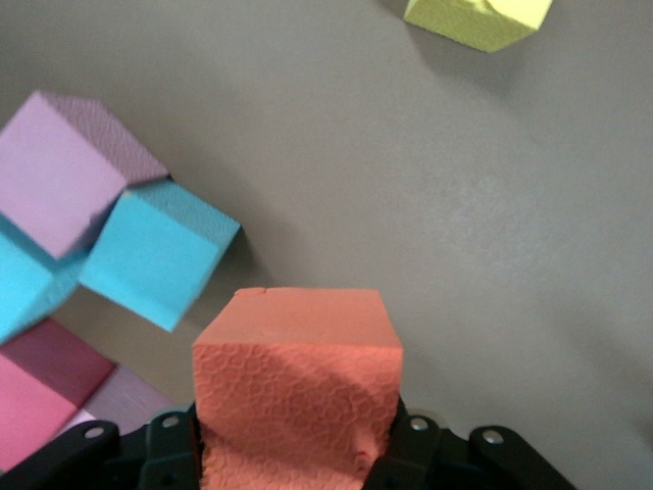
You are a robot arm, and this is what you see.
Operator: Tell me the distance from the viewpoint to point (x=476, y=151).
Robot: 25.9cm
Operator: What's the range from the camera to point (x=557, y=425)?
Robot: 31.8cm
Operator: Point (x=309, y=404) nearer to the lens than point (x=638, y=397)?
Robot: Yes
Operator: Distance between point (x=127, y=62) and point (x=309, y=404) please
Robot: 23.7cm
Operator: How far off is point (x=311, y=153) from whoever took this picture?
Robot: 25.8cm
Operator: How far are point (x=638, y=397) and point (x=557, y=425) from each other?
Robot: 6.6cm
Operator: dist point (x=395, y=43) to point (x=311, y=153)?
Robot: 8.4cm
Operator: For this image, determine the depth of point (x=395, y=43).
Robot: 24.1cm
